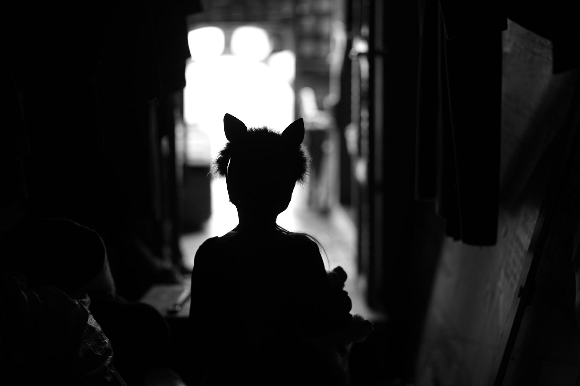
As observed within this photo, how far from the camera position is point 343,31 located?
5.62 metres

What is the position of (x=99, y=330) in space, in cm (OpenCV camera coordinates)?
(-42, 30, 117)

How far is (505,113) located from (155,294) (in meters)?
1.65

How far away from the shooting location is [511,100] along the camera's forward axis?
5.55 ft

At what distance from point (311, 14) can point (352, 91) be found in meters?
4.91

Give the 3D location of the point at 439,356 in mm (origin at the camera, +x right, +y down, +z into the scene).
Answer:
(569, 625, 2002)

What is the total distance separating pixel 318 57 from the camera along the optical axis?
8.89 meters

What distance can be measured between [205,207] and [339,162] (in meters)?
1.81

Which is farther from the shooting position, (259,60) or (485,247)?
(259,60)

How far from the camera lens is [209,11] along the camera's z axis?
341 inches

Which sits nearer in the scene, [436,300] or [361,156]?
[436,300]

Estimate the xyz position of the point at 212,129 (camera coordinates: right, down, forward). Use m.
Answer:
(-1.35, -1.12, 9.22)

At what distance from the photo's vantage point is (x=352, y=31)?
11.4ft

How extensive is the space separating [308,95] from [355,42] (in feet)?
12.4

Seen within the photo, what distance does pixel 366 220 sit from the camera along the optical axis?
312cm

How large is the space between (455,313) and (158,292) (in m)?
1.32

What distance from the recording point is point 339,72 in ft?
18.0

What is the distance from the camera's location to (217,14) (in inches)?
342

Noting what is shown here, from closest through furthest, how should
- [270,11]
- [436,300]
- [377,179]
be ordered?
[436,300]
[377,179]
[270,11]

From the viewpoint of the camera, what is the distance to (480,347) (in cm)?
162

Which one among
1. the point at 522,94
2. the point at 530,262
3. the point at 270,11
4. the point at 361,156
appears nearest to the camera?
the point at 530,262

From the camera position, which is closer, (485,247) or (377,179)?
(485,247)

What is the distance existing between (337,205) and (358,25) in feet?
9.03
